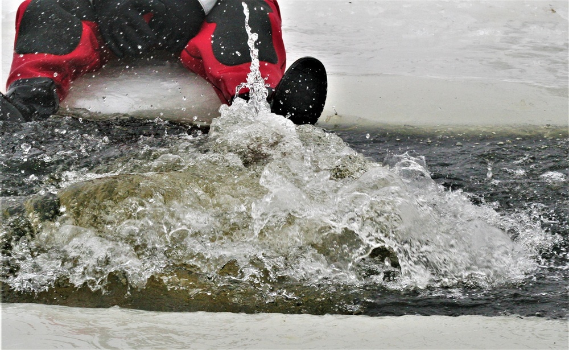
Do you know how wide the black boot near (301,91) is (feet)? 0.4 feet.
